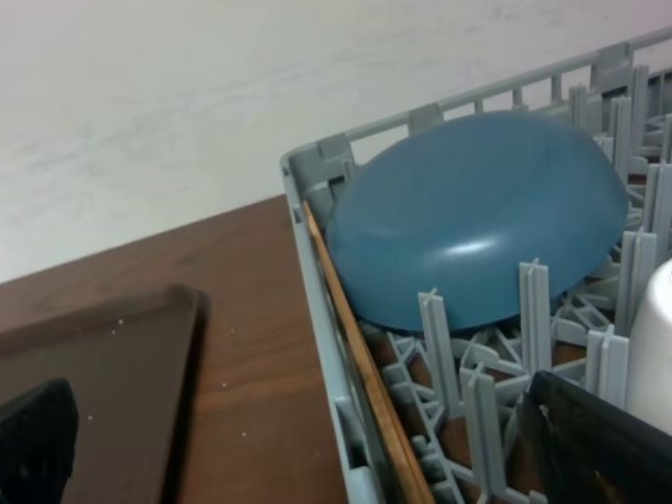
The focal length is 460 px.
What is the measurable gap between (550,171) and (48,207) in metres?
0.597

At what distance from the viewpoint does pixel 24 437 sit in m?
0.073

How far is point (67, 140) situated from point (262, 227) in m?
0.272

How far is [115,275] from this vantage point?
1.794 feet

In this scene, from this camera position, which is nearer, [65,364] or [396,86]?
[65,364]

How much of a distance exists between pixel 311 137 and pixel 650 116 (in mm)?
363

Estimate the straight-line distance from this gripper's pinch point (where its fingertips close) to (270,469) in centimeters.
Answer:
20.8

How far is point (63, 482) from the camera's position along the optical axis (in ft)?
0.283

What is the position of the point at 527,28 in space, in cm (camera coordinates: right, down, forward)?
(22.8, -26.9, 56.6)

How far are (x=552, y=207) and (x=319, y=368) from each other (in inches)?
7.36

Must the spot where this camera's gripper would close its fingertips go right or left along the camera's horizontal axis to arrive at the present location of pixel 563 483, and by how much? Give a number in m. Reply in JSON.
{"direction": "right", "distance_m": 0.051}

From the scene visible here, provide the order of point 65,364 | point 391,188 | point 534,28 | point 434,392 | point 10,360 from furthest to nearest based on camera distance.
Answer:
point 534,28 → point 10,360 → point 65,364 → point 391,188 → point 434,392

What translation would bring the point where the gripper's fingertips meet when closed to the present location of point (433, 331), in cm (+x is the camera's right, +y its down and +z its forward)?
(5.8, 0.6, 14.2)

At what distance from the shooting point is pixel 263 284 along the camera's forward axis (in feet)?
1.468

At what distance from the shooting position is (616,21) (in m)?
0.580

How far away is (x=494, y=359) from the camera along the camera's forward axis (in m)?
0.283

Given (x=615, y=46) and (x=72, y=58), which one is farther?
(x=72, y=58)

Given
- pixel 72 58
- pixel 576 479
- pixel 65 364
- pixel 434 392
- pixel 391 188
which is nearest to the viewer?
pixel 576 479

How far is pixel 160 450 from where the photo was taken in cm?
30.0

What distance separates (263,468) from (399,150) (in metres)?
0.247

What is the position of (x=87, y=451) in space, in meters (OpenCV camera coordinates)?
(-0.181, 0.146, 0.314)

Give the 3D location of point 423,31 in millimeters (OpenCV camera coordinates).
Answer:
(103, -262, 548)

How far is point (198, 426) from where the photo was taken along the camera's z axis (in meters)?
0.316

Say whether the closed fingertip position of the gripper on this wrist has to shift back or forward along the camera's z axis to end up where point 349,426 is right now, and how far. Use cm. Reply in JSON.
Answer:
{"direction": "forward", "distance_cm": 8.3}

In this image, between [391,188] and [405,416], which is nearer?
[405,416]

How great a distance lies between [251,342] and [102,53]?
38.7 centimetres

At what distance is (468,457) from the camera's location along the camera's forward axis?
247 millimetres
